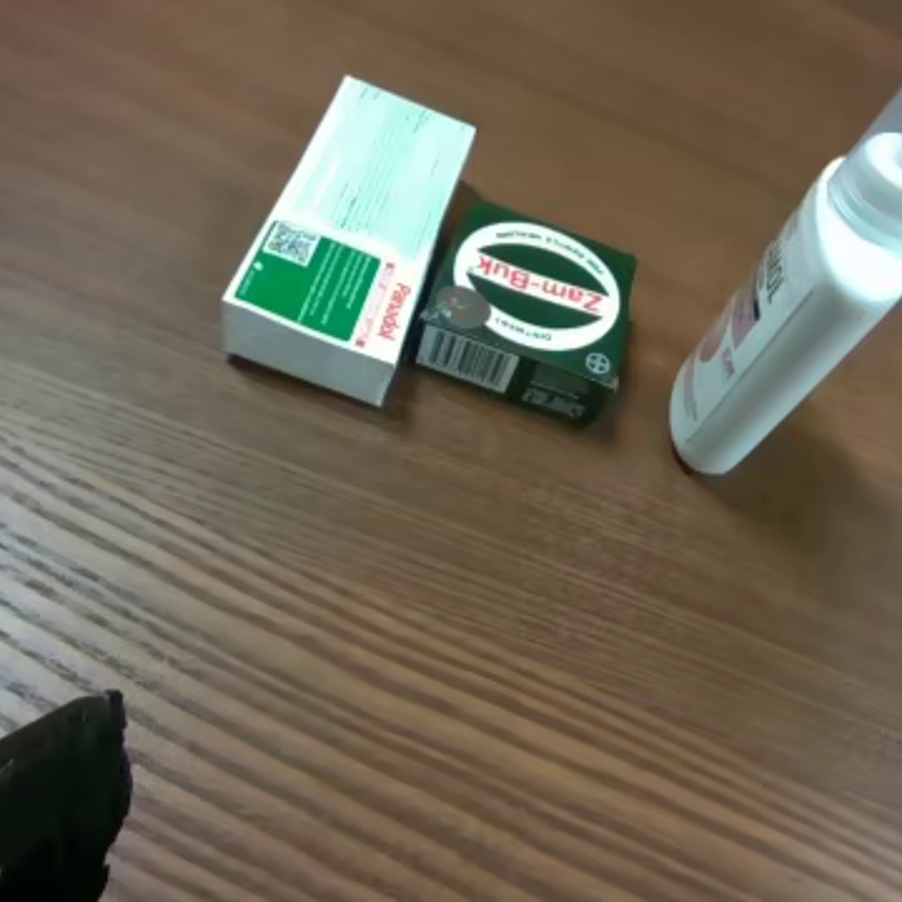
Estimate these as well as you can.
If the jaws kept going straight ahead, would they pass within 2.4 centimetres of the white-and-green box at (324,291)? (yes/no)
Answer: no
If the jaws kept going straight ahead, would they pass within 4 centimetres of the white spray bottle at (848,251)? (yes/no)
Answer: no
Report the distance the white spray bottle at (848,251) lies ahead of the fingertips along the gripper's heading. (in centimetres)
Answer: 13.3 centimetres
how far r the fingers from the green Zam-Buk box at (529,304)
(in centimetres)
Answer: 18.3 centimetres
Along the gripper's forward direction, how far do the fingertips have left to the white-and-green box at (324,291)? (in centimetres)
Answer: 16.1 centimetres
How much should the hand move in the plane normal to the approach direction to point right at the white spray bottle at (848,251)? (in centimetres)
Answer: 8.2 centimetres to the right / 2.8 centimetres up
